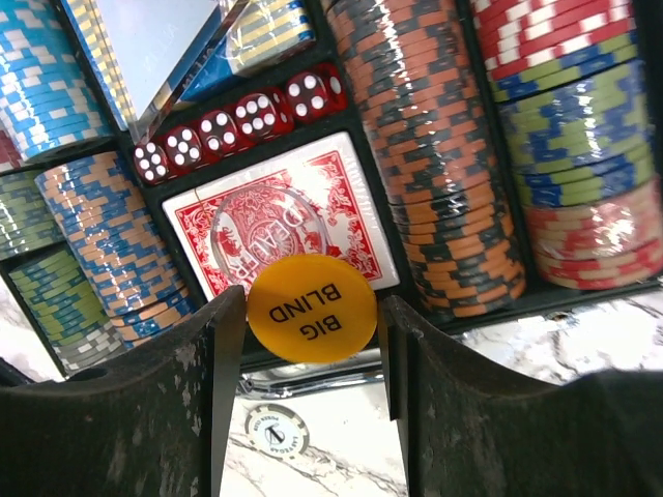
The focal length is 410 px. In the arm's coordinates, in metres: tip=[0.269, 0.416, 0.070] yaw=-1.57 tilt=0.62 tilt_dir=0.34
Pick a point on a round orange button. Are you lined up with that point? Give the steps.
Round orange button: at (312, 305)
Going straight down, the gripper lands at: (318, 304)
Offset right in the picture: about -0.002 m
Offset up in the picture: about 0.001 m
Picture right, in the arm's axes = (cos(yaw), sin(yaw)) = (cos(-1.57), sin(-1.57)) = (0.001, -1.000)
Picture up, in the arm's axes = (-sin(yaw), cos(yaw)) = (1.000, 0.001)
Move = offset right * picture right + offset up * picture up = -0.002 * (0.001, -1.000) + 0.001 * (1.000, 0.001) = (0.001, 0.002) m
Goal = tip + move = (0.269, 0.416) + (0.001, 0.002) = (0.270, 0.418) m
Length of the move = sqrt(0.001^2 + 0.002^2) = 0.002 m
Lined up (within 0.02 m)? 0.002 < 0.02, so yes
